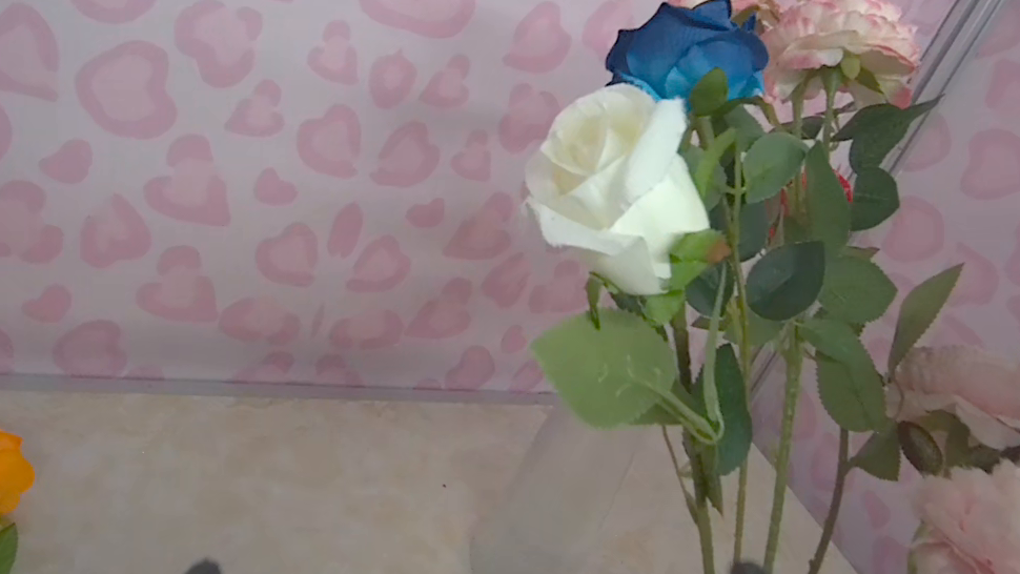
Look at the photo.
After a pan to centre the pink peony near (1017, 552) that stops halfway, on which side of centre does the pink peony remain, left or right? Right
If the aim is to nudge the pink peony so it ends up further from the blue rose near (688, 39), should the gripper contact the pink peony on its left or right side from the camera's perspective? Left
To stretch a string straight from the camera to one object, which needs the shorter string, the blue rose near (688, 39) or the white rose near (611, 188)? The white rose
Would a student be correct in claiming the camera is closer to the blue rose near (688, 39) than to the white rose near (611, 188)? No
